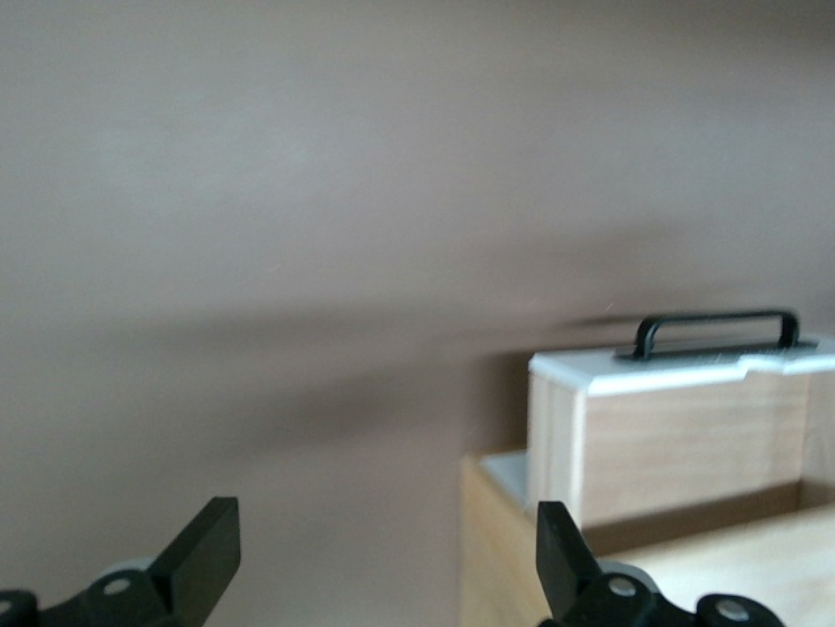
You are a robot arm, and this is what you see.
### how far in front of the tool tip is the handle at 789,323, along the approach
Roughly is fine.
11 inches

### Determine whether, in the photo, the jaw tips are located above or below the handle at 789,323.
below

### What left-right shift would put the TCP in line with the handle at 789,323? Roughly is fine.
right by 13 inches

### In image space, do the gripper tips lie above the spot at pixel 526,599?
yes

